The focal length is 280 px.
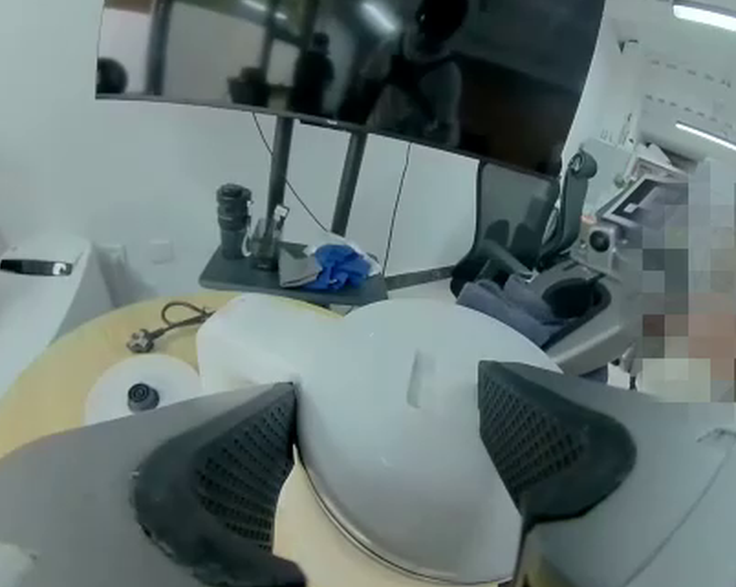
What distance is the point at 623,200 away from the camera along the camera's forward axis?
168mm

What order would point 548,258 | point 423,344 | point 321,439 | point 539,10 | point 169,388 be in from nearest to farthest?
point 321,439
point 423,344
point 169,388
point 539,10
point 548,258

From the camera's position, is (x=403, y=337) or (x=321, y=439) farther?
(x=403, y=337)

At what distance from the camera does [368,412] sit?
0.292ft

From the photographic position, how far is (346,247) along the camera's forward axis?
703 millimetres

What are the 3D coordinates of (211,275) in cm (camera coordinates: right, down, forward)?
(-38.4, -3.3, 63.3)

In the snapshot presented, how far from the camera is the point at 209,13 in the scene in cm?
34.1

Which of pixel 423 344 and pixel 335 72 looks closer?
pixel 423 344

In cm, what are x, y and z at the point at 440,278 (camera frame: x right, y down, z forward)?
(53.7, -10.0, 201.8)

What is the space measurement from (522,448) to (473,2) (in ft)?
2.417

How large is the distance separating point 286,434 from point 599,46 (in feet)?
11.277

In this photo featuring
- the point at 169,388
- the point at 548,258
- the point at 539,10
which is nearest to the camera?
the point at 169,388

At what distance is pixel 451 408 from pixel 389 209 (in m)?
1.404

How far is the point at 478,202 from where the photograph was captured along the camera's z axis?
1.085 m

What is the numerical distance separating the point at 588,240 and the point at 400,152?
4.038 ft

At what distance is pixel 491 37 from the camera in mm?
409

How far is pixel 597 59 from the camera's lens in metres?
1.502

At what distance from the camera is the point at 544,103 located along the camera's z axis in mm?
503

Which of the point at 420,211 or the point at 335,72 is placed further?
the point at 420,211

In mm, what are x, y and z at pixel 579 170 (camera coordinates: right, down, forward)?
(1281, -683, 1287)

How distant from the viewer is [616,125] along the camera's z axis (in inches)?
83.22

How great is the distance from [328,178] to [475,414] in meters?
1.187

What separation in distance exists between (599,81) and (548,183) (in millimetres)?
2113
